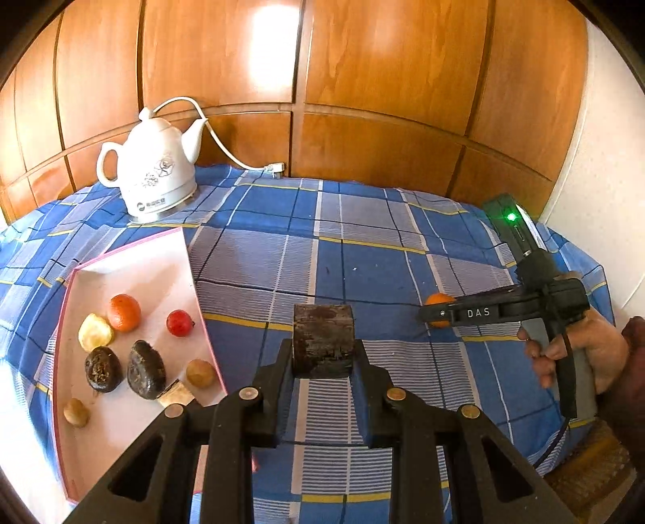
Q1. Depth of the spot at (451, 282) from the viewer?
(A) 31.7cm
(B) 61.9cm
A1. A

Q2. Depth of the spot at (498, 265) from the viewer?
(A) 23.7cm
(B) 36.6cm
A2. B

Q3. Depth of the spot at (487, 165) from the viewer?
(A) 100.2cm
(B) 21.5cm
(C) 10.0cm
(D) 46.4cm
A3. D

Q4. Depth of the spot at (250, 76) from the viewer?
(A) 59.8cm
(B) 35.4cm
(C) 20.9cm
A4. B

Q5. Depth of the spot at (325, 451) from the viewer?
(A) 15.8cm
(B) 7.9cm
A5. A

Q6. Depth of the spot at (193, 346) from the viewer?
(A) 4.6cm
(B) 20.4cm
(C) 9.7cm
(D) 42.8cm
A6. B

